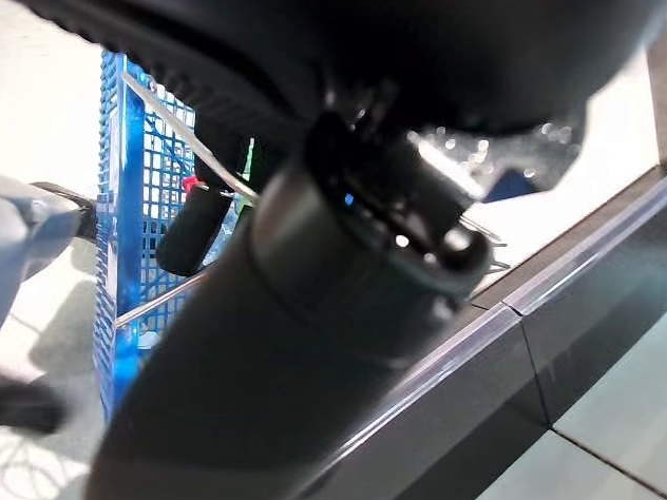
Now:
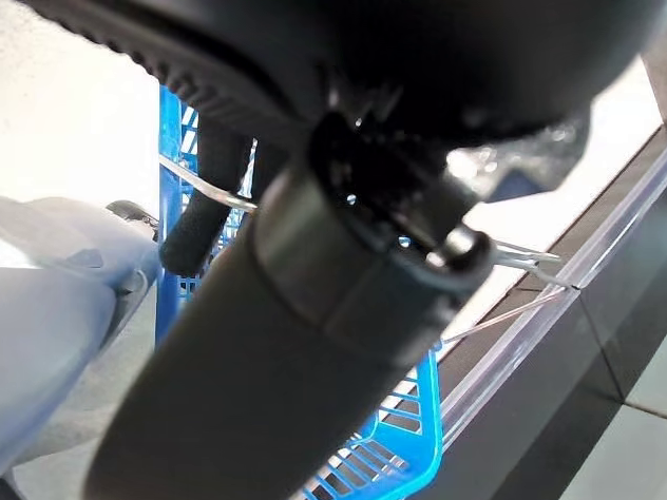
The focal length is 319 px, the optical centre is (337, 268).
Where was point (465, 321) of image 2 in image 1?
hidden
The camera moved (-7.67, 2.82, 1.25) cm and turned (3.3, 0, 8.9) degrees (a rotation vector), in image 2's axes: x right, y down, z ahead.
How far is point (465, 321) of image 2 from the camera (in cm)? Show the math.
In image 1: hidden, so can't triangulate
Estimated depth ≈ 58.9 cm
